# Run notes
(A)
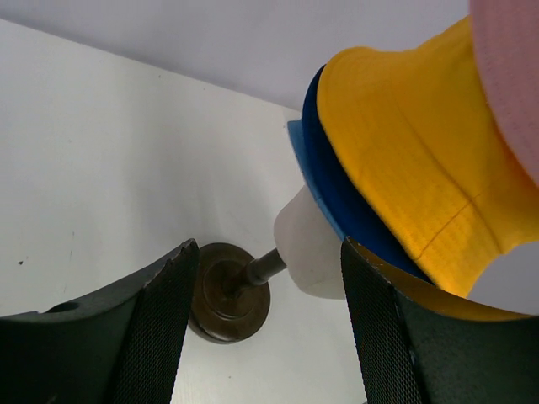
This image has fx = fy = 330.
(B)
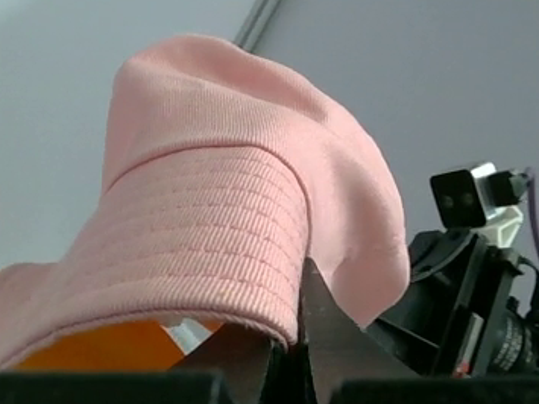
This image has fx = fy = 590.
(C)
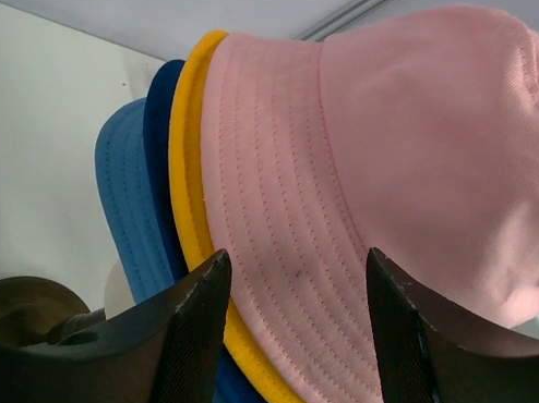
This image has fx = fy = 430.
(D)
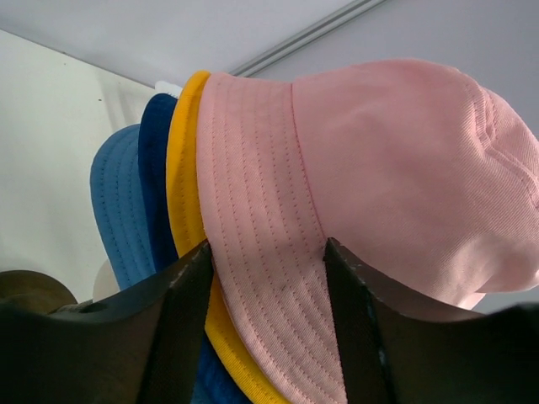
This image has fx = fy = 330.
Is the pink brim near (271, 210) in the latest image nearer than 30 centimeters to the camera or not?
Yes.

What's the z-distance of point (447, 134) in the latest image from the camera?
Looks like 14.5 centimeters.

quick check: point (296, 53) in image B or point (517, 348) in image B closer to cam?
Closer: point (517, 348) in image B

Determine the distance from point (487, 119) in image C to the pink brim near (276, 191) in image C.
Roughly 8.7 centimeters.

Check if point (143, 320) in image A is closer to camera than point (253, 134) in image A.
Yes.

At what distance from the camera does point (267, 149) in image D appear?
15.5 centimeters, roughly.

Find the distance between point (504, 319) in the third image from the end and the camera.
35.9 centimeters.

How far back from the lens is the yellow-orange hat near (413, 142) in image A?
Approximately 19.9 centimeters.

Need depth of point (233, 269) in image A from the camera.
51.4 centimeters or so.

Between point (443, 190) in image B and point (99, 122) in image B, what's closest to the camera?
Point (443, 190) in image B.

